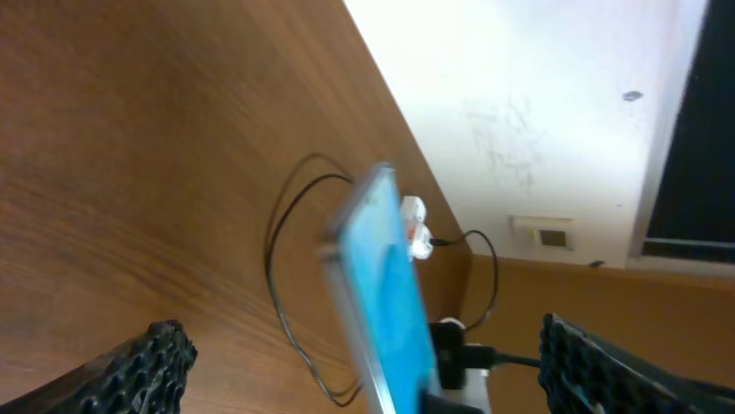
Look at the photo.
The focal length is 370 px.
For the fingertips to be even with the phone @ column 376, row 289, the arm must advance 2.8 centimeters.
